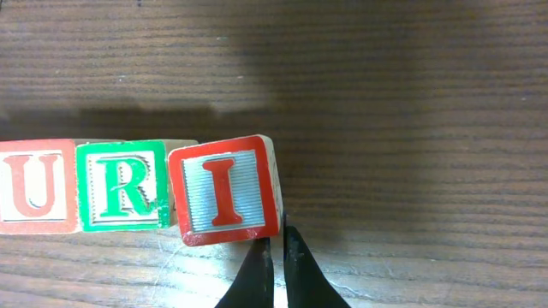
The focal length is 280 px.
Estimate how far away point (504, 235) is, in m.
0.104
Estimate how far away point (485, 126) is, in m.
0.104
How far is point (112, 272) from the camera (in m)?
0.117
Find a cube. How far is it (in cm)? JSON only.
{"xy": [223, 171], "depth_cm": 8.2}
